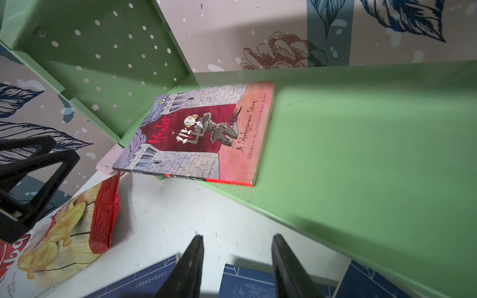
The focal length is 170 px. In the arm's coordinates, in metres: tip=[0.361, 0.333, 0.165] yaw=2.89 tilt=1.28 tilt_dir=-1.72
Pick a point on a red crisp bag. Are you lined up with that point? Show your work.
Red crisp bag: at (63, 225)
Going straight down, the gripper lands at: (249, 255)
Error right in the image ≈ -0.365 m
Error up in the image ≈ 0.090 m
Image right, in the arm's axes = (cos(yaw), sin(yaw)) = (cos(2.89), sin(2.89)) = (-0.969, 0.249)
Image up, in the arm's axes = (-sin(yaw), cos(yaw)) = (-0.249, -0.969)
Move = error right * image right + error up * image up = -0.365 * (-0.969, 0.249) + 0.090 * (-0.249, -0.969) = (0.331, -0.178) m
Target = tip + move = (0.361, 0.333) + (0.331, -0.178) = (0.692, 0.155) m
Distance to move = sqrt(0.331^2 + (-0.178)^2) = 0.376 m
Lined up (within 0.02 m)? 0.376 >= 0.02, so no
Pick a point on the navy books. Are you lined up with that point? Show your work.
Navy books: at (248, 280)
Going straight down, the gripper lands at: (249, 255)
Error right in the image ≈ -0.033 m
Error up in the image ≈ 0.005 m (as if seen from straight overhead; perspective puts the point's pixel below the landing spot)
Image right, in the arm's axes = (cos(yaw), sin(yaw)) = (cos(2.89), sin(2.89)) = (-0.969, 0.249)
Image up, in the arm's axes = (-sin(yaw), cos(yaw)) = (-0.249, -0.969)
Move = error right * image right + error up * image up = -0.033 * (-0.969, 0.249) + 0.005 * (-0.249, -0.969) = (0.031, -0.013) m
Target = tip + move = (0.361, 0.333) + (0.031, -0.013) = (0.392, 0.320) m
Distance to move = sqrt(0.031^2 + (-0.013)^2) = 0.034 m
Lined up (within 0.02 m)? 0.034 >= 0.02, so no
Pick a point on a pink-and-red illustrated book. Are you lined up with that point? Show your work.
Pink-and-red illustrated book: at (201, 133)
Going straight down, the gripper lands at: (249, 255)
Error right in the image ≈ -0.051 m
Error up in the image ≈ 0.121 m
Image right, in the arm's axes = (cos(yaw), sin(yaw)) = (cos(2.89), sin(2.89)) = (-0.969, 0.249)
Image up, in the arm's axes = (-sin(yaw), cos(yaw)) = (-0.249, -0.969)
Move = error right * image right + error up * image up = -0.051 * (-0.969, 0.249) + 0.121 * (-0.249, -0.969) = (0.019, -0.130) m
Target = tip + move = (0.361, 0.333) + (0.019, -0.130) = (0.380, 0.203) m
Distance to move = sqrt(0.019^2 + (-0.130)^2) = 0.131 m
Lined up (within 0.02 m)? 0.131 >= 0.02, so no
